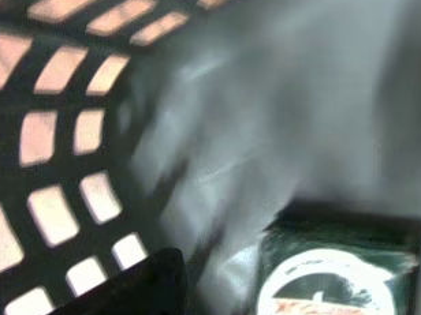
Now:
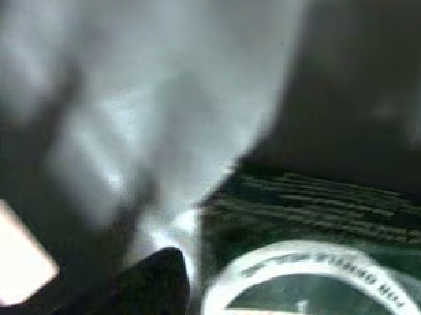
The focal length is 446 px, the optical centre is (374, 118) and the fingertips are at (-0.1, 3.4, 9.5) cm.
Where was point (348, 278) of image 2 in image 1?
[346, 274]
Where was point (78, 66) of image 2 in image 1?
[186, 158]
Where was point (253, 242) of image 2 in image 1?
[292, 252]
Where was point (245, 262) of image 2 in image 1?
[286, 265]
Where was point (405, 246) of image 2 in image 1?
[379, 249]
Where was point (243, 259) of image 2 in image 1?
[286, 264]
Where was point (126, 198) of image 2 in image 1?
[202, 241]
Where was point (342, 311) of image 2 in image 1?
[341, 298]
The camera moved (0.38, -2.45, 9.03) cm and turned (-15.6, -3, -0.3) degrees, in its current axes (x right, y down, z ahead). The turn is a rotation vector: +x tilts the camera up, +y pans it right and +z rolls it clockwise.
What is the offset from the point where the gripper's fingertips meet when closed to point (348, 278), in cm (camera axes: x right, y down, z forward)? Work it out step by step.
In image 1: (346, 274)
Lens distortion: small
Corrected for the turn = (346, 274) rotated by (15.6, 3, 0.3) degrees = (370, 146)
Disparity in y = 146 − 278 = -132 px
Pixels from centre = 146 − 118 = 28 px
Depth = (focal length × move down − pixels from centre × move ahead) / disparity = (446 × (-2.45) − 28 × 9.03) / (-132) = (-1092.7 − 252.84) / (-132) = -1345.54 / (-132) = 10.2 cm
Right of the camera = (x − centre x) × depth / focal length = (348 − 374) × 10.2 / 446 = -0.6 cm
Down from the camera = (y − centre y) × depth / focal length = (278 − 118) × 10.2 / 446 = 3.7 cm
Offset = (right, down, depth) − fingertips = (-0.6, 3.7, 10.2) − (-0.1, 3.4, 9.5) = (-0.5, 0.3, 0.7) cm
Between the fingers? yes
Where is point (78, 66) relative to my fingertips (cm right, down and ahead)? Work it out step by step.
In image 1: (186, 158)
Lens distortion: small
Corrected for the turn = (186, 158) rotated by (15.6, 3, 0.3) degrees = (211, 35)
Disparity in x = 211 − 78 = 133 px
Pixels from centre = 211 − 374 = -163 px
Depth = (focal length × move right − pixels from centre × move ahead) / disparity = (446 × 0.38 − (-163) × 9.03) / 133 = (169.48 − (-1471.89)) / 133 = 1641.37 / 133 = 12.3 cm
Right of the camera ≈ -8.3 cm
Down from the camera ≈ -1.5 cm
Offset = (right, down, depth) − fingertips = (-8.3, -1.5, 12.3) − (-0.1, 3.4, 9.5) = (-8.2, -4.9, 2.8) cm
Between the fingers? no
